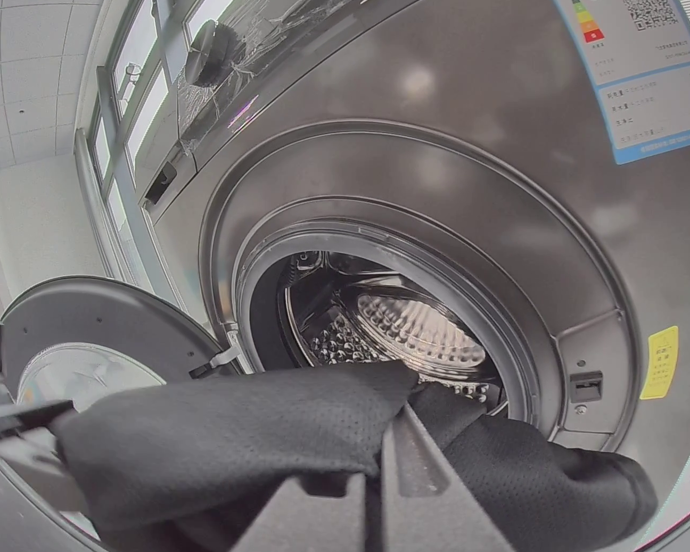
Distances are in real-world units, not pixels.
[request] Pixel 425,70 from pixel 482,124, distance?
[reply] ~4 cm.
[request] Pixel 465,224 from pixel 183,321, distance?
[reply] ~35 cm.
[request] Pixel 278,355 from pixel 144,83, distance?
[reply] ~227 cm.
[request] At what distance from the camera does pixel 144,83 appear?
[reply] ~145 cm.
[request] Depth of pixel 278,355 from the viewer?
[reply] ~37 cm.
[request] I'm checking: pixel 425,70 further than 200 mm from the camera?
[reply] No.
